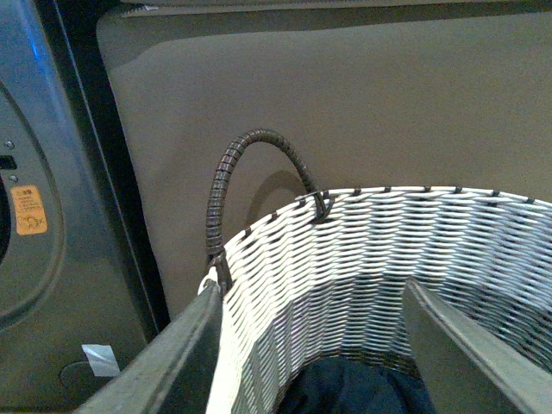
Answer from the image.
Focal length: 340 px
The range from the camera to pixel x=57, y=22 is 29.7 centimetres.
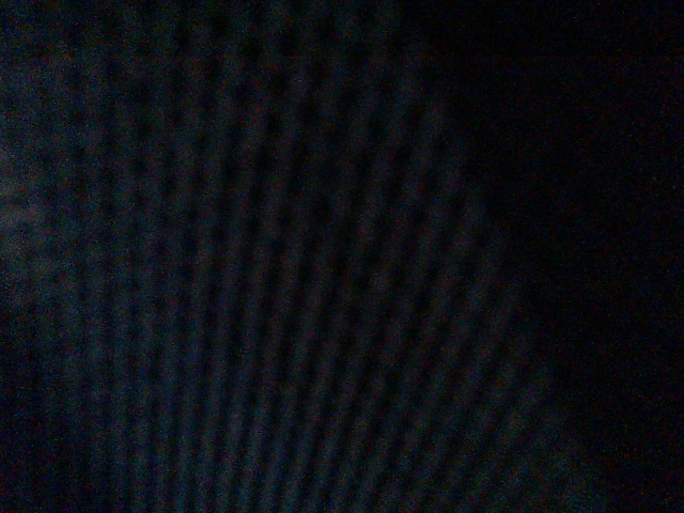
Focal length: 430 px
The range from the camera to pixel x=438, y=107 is 3.5 centimetres.
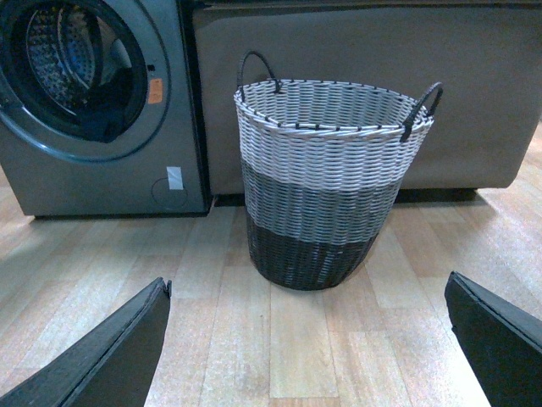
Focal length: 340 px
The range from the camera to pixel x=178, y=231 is 102.8 centimetres.
